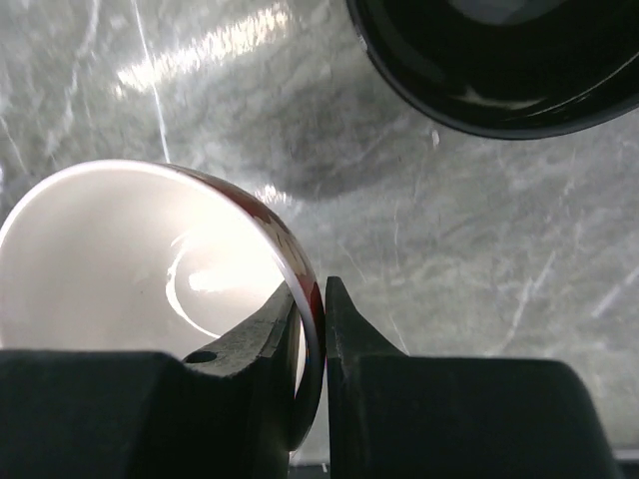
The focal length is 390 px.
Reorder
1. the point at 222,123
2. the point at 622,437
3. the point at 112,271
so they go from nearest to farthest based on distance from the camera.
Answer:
1. the point at 112,271
2. the point at 222,123
3. the point at 622,437

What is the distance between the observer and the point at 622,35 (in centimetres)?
12.5

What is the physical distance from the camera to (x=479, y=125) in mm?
127

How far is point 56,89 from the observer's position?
225 mm

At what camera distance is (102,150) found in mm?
241

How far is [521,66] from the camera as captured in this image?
5.48 inches

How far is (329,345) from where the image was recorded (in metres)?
0.08

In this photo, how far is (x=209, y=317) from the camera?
184 mm

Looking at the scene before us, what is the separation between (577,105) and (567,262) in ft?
0.45

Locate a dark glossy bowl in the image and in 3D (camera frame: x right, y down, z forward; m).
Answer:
(500, 69), at (0.063, -0.060, 0.140)

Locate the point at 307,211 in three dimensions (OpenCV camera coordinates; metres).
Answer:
(-0.012, -0.016, 0.240)

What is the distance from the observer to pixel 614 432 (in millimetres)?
294

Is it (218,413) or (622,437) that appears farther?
(622,437)

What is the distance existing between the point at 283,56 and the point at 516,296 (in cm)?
19.9

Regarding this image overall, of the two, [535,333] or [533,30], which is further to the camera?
[535,333]

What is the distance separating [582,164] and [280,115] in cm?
16.0

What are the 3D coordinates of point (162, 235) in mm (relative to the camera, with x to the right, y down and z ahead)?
(-71, -1, 168)

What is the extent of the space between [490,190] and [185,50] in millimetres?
179

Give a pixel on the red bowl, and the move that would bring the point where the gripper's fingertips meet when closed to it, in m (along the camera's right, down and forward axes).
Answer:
(121, 259), offset (-0.080, -0.009, 0.013)
